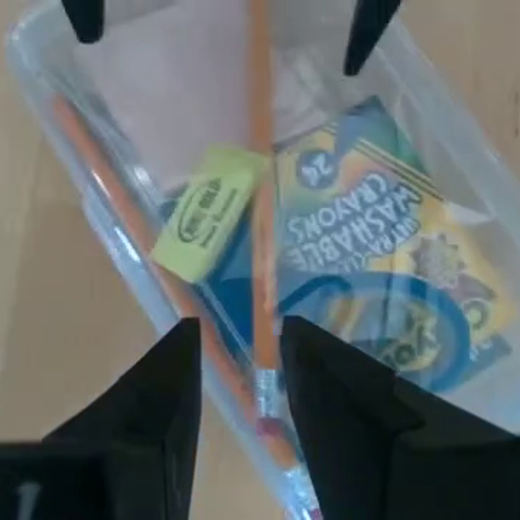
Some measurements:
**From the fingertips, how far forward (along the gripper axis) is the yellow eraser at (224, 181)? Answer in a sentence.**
To be level with the yellow eraser at (224, 181), the gripper must still advance 8 cm.

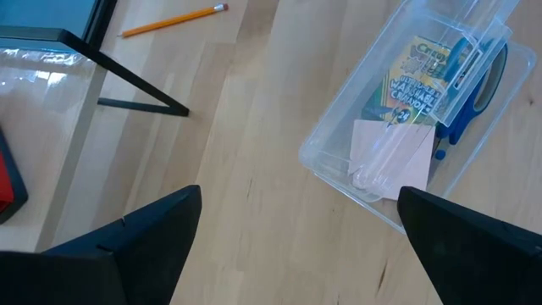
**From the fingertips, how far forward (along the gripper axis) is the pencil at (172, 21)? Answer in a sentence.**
To be level with the pencil at (172, 21), the gripper must still advance 37 cm.

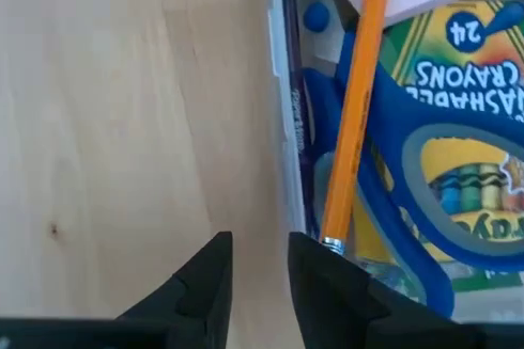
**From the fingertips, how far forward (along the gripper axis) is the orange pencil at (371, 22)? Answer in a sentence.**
To be level with the orange pencil at (371, 22), the gripper must still advance 3 cm.

